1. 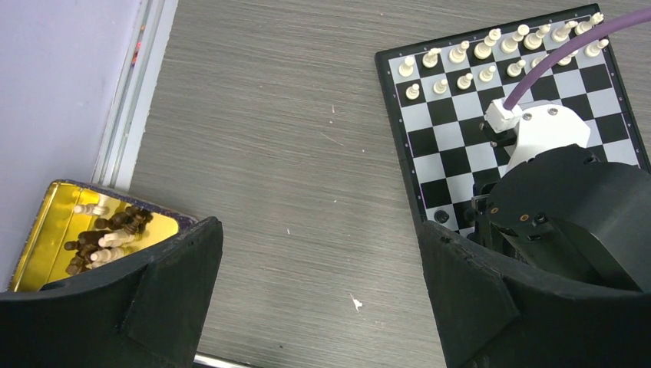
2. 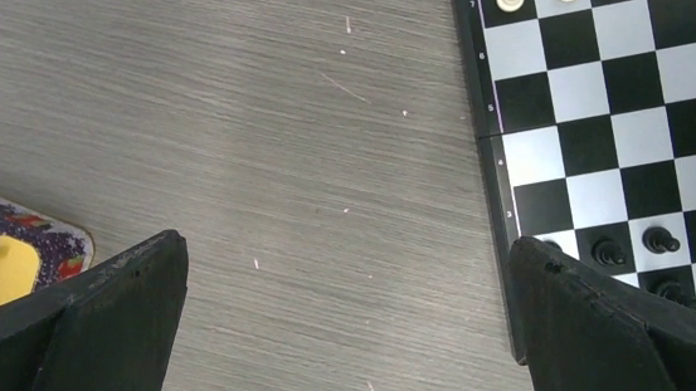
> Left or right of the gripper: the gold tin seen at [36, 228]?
left
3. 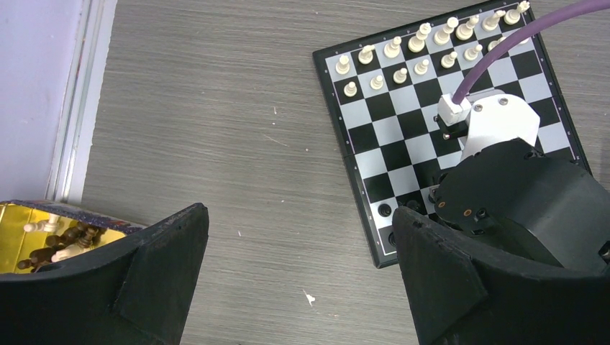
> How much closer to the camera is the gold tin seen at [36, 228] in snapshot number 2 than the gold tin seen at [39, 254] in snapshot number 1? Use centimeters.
5.9
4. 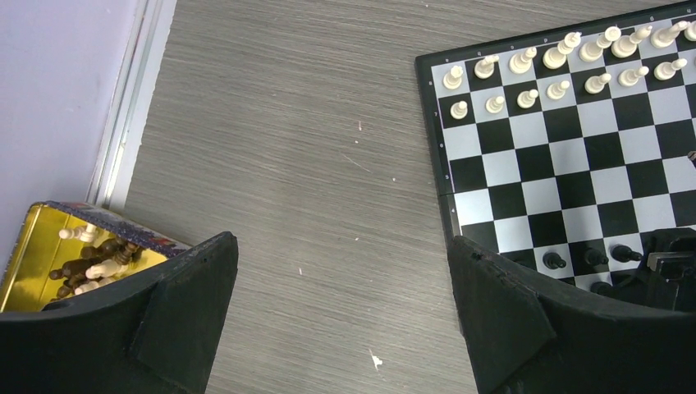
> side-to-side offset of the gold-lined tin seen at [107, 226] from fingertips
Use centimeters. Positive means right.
-23.8
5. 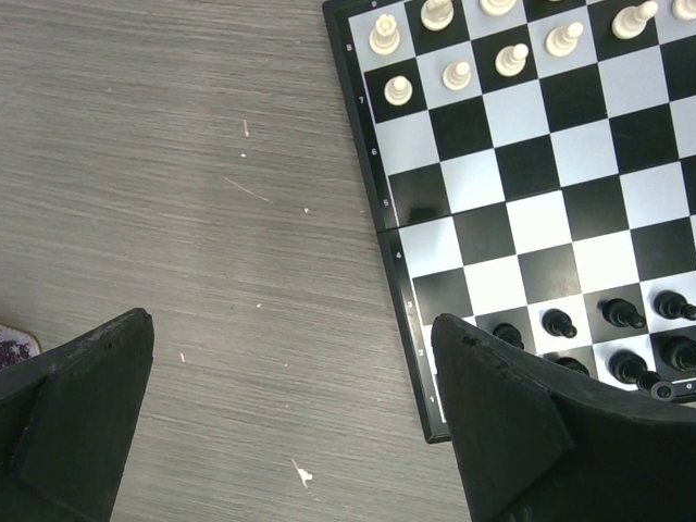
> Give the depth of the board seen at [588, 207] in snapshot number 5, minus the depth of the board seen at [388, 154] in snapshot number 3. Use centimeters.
-11.3
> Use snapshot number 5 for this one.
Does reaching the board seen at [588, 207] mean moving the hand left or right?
right
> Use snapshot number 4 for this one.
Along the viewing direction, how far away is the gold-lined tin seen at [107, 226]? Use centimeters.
35.2
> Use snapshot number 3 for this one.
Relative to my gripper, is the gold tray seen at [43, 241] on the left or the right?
left
